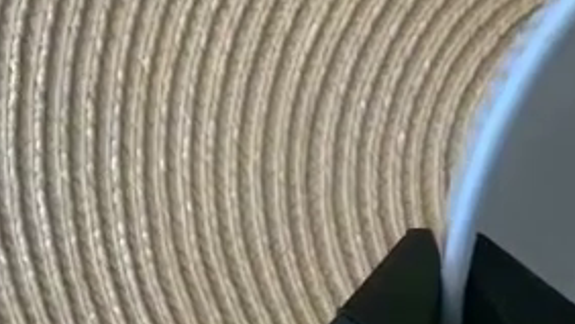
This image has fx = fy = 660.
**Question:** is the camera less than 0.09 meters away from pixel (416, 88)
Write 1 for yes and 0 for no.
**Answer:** 0

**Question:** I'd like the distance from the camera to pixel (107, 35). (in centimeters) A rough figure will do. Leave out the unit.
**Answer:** 15

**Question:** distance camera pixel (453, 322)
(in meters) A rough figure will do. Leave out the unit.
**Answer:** 0.09

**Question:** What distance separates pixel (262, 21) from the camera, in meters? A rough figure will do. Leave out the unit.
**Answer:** 0.15

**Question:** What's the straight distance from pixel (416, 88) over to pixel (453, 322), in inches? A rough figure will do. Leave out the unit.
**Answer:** 3

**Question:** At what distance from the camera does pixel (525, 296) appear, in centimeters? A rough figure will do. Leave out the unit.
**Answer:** 8

